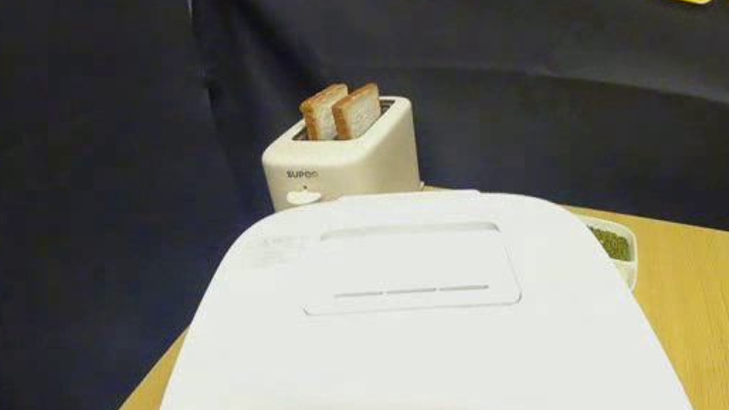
**Camera distance of the surface at [324, 178]?**
Approx. 0.412 meters.

**In this picture, how far from the camera is the surface at [124, 141]?**
Approx. 0.631 meters.

**is the surface at [682, 227] behind the surface at [118, 67] depth-wise**
No.

**Which is nearer in depth, the surface at [594, 403] or the surface at [399, 36]?**
The surface at [594, 403].

**In this picture, how far from the camera is the surface at [301, 40]?**
Approx. 0.660 meters.

**Estimate how far the surface at [399, 36] lies from the surface at [301, 40] in the physical scene.**
Approx. 0.154 meters.

**Not the pixel distance, the real one: how far is the surface at [324, 178] from the surface at [594, 403]?**
Approx. 0.317 meters.

